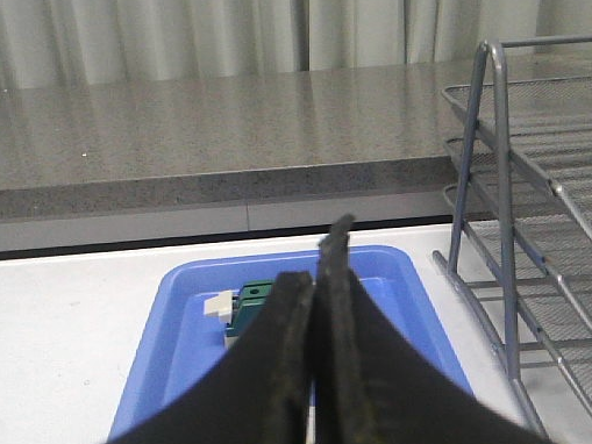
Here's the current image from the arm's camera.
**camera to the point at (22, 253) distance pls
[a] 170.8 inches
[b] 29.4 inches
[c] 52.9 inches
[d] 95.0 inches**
[b]

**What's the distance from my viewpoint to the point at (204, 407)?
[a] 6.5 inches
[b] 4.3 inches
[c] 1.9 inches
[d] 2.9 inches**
[d]

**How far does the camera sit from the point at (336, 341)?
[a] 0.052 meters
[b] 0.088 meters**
[b]

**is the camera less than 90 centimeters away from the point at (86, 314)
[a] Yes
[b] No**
[a]

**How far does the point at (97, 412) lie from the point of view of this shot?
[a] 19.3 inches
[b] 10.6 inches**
[a]

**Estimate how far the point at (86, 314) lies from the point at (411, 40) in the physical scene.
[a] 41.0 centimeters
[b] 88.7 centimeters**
[b]

